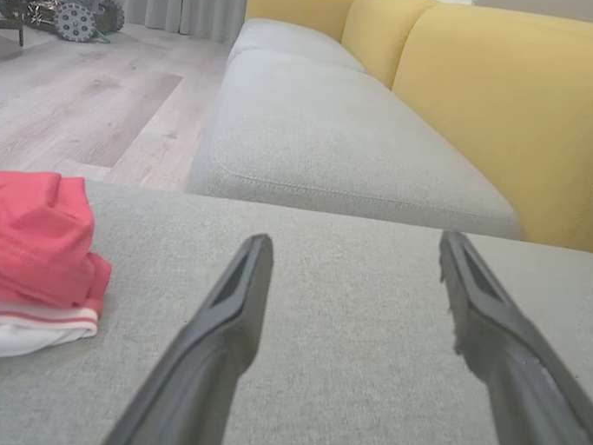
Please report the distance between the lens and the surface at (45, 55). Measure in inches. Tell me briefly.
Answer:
Maybe 83.2 in.
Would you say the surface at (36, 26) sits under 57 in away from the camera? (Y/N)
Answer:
N
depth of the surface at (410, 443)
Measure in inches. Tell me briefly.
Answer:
It's roughly 9.3 in from the lens.
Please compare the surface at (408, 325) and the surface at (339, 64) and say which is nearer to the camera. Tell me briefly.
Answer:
Pretty sure it's the surface at (408, 325).
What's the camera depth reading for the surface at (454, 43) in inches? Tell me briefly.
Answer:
Somewhere near 45.6 in.
